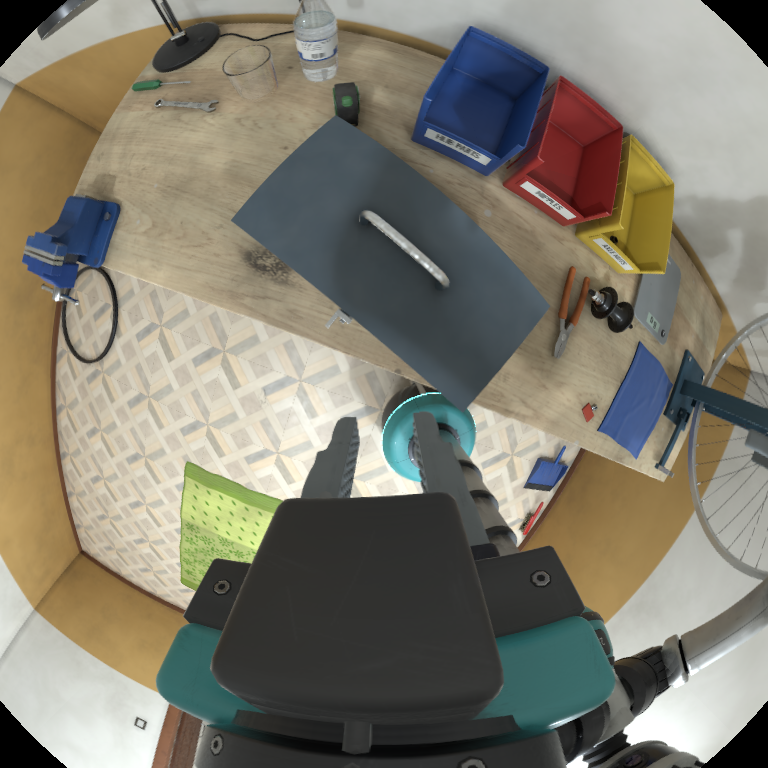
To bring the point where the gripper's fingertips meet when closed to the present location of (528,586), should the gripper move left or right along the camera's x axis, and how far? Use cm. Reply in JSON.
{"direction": "right", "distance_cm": 2.7}

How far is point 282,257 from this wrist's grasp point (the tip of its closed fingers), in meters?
0.234

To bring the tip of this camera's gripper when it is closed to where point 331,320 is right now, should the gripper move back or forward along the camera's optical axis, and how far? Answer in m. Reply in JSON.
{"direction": "forward", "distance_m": 0.155}

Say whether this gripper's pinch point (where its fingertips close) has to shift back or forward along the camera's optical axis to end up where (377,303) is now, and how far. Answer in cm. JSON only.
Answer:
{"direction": "forward", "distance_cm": 15.0}

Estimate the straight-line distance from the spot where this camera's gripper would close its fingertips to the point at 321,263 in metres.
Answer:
0.215

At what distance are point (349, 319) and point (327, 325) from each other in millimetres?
25

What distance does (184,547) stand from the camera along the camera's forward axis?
1528 millimetres

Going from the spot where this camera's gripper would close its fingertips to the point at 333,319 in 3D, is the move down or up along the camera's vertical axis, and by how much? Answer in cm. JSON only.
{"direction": "up", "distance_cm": 9.6}

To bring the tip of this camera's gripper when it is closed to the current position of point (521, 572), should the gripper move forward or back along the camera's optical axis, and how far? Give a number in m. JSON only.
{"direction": "back", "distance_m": 0.118}

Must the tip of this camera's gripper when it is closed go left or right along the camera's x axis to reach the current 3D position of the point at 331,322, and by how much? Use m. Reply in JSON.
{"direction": "left", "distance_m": 0.059}

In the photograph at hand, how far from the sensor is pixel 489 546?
0.220ft

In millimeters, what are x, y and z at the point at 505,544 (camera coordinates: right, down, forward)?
(239, 315, 498)

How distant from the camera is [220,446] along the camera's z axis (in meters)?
1.380

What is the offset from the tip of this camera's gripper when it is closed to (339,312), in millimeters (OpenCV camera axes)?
(-50, -103, 151)

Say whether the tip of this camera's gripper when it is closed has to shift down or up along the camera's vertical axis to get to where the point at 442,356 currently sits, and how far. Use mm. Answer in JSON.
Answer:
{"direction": "up", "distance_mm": 56}

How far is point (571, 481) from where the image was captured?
1586mm

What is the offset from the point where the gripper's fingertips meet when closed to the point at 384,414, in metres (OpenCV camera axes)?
(0.001, 0.099, 1.050)

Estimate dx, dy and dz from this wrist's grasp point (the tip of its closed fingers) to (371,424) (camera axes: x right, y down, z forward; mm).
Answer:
(-61, 169, 1258)
